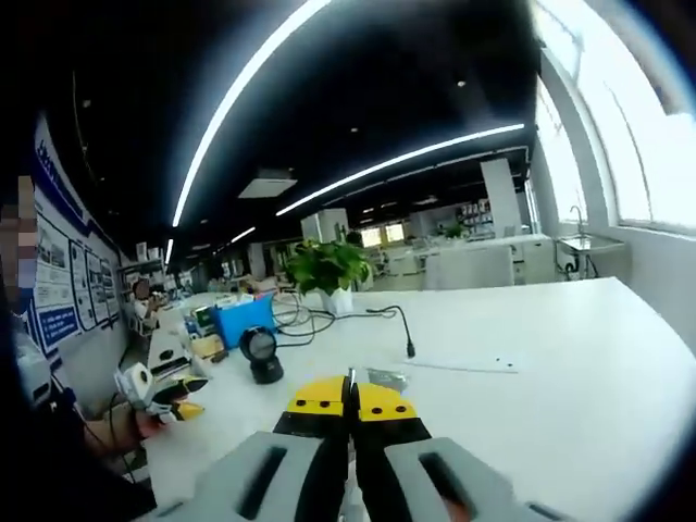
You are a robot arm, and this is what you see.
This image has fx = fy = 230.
**Question:** What is the true 3D distance from pixel (468, 374) to pixel (285, 237)? Tell me briefly.
**Answer:** A straight line from pixel (468, 374) to pixel (285, 237) would be 547.2 centimeters long.

**Question:** Give the depth of pixel (433, 430) relative to the camera. Tell me briefly.
**Answer:** Pixel (433, 430) sits 25.9 centimeters from the camera.

**Question:** What's the depth to pixel (260, 112)? Tell me briefly.
**Answer:** Pixel (260, 112) sits 199.2 centimeters from the camera.

**Question:** From where the camera stands, is pixel (473, 333) or pixel (468, 374) closer? Tell me briefly.
**Answer:** Pixel (473, 333) and pixel (468, 374) differ in depth, and the closer of them is pixel (468, 374).

**Question:** Which sits further from the lens, pixel (451, 309) or pixel (325, 404)? Tell me briefly.
**Answer:** Seen from the camera, of pixel (325, 404) and pixel (451, 309) the further one is pixel (451, 309).

**Question:** Checking: how far is pixel (285, 237) from my camera right now? Tell me briefly.
**Answer:** In camera coordinates, pixel (285, 237) has a depth of 535.6 centimeters.

